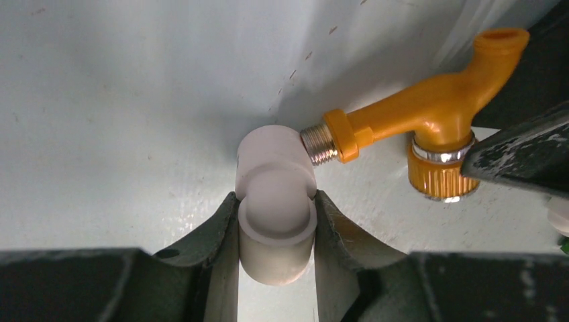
How far from the camera would you say the point at (513, 251) is in cm? Digits only.
29.9

Is the separation between the point at (84, 223) and the camera under 20 cm?
yes

Tell me whether the point at (213, 275) is closer to the camera than the point at (215, 132).
yes

I need the depth offset of the point at (372, 173) relative to the point at (232, 306), please. Measure in cm. Digits only.
9.1

Between the point at (232, 306) and the point at (484, 43), what's the distance in cm? Digits only.
15.0

